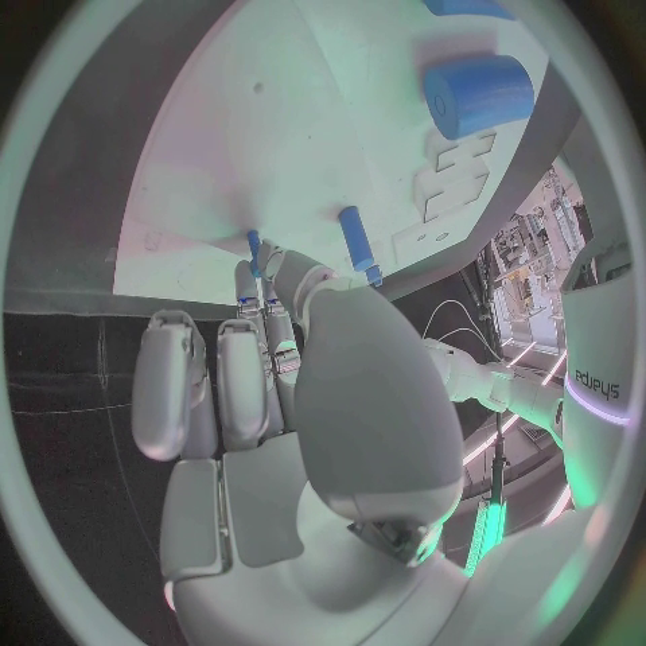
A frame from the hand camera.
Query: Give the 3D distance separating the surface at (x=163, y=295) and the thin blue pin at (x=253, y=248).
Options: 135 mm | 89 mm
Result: 135 mm
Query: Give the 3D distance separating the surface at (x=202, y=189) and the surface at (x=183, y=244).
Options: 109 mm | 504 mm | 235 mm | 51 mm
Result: 51 mm
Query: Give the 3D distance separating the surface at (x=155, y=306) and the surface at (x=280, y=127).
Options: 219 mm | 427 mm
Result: 219 mm
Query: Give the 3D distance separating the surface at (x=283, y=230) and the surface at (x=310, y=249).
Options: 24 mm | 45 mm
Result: 45 mm
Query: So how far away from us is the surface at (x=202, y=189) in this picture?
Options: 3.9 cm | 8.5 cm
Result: 8.5 cm
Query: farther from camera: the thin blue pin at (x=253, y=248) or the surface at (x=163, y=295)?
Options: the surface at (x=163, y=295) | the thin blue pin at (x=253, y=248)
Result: the surface at (x=163, y=295)
